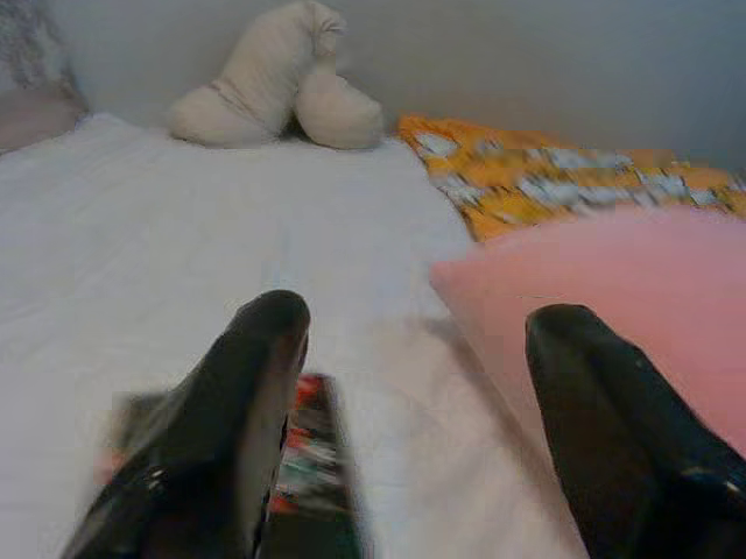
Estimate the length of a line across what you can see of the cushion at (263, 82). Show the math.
Physical span ≈ 16.6 cm
Endpoints: (233, 53), (291, 109)
Span in the image = sqrt((291 - 233)^2 + (109 - 53)^2) = 81 px
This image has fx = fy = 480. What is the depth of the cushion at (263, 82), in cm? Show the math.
Distance from the camera = focal length * physical span / span in the image = 480 * 16.6 / 81 = 98.4 cm
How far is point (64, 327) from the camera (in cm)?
40.8
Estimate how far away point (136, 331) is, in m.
0.412
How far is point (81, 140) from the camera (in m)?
0.924
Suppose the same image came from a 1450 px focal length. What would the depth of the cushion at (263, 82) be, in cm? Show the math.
Distance from the camera = focal length * physical span / span in the image = 1450 * 16.6 / 81 = 297.2 cm
